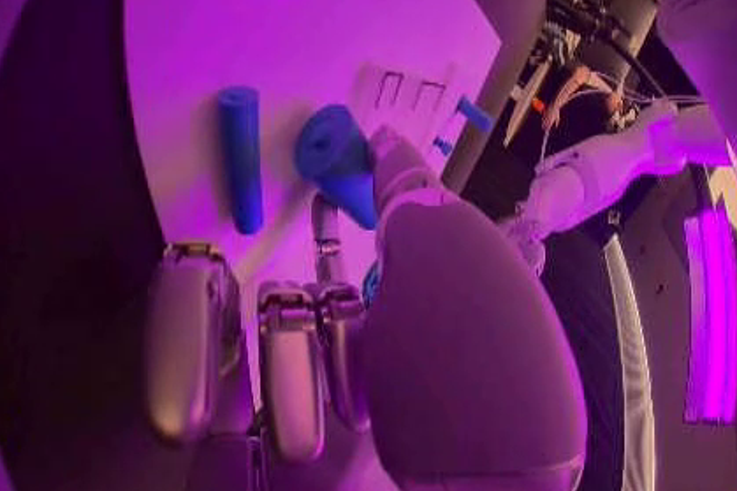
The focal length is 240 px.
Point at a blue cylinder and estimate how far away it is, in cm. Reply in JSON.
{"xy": [238, 104], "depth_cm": 6.3}
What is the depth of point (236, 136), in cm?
6.9
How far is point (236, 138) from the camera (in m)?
0.069
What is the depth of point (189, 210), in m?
0.078
